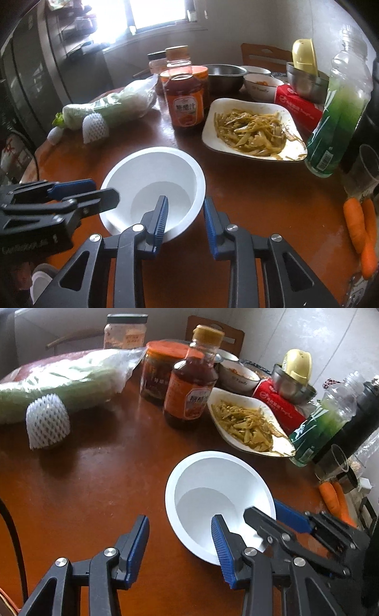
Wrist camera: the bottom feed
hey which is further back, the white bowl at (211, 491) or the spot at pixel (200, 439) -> spot at pixel (200, 439)
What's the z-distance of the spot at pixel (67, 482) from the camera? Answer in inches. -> 6.2
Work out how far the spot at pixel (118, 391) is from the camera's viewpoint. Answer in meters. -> 0.217
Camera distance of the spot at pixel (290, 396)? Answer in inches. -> 12.0
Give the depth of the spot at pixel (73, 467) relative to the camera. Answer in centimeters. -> 16.9
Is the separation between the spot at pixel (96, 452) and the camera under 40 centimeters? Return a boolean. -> true
